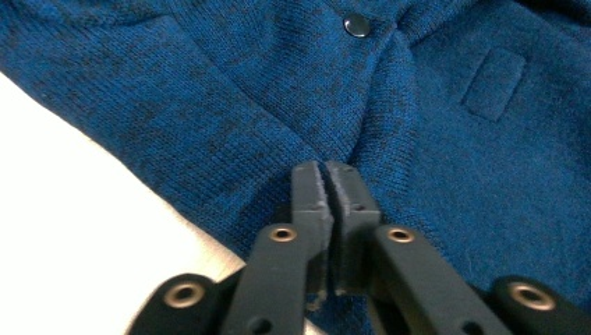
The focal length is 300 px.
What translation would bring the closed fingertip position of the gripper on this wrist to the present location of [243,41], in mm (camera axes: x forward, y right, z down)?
(2, -30, -54)

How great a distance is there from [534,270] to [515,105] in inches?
2.94

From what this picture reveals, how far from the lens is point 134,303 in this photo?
0.094m

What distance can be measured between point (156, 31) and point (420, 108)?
0.344ft

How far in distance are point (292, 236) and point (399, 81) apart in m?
0.083

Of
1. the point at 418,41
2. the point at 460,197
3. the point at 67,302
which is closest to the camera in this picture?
the point at 67,302

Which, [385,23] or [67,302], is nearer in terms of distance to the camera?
[67,302]

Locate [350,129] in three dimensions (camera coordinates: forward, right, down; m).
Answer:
(0.104, 0.019, -0.013)

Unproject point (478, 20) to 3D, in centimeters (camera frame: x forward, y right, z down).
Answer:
(15.4, 9.5, -7.6)

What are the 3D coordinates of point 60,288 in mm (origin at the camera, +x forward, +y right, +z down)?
(91, -71, 37)

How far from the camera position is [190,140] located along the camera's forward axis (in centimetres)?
9.4

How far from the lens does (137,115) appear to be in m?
0.094

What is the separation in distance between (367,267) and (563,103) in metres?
0.138

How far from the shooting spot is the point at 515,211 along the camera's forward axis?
0.375 feet

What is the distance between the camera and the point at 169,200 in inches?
3.60

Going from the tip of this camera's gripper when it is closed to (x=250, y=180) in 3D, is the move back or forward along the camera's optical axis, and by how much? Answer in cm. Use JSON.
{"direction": "back", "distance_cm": 2.0}

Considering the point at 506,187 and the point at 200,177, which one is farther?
the point at 506,187

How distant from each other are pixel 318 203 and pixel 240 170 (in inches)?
1.13

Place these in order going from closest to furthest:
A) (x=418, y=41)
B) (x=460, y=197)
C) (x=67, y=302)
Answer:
1. (x=67, y=302)
2. (x=460, y=197)
3. (x=418, y=41)

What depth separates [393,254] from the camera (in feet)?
0.202

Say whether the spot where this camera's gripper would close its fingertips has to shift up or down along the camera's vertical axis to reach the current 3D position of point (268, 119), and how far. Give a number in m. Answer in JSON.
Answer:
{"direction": "up", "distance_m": 0.022}

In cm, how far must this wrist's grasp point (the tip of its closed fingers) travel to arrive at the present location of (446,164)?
4.9

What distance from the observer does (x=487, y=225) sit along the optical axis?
0.109 metres

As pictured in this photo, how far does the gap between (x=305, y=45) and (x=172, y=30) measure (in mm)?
48

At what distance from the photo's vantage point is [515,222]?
11.2cm

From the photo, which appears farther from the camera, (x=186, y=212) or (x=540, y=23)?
(x=540, y=23)

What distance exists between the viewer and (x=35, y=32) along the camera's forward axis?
94 millimetres
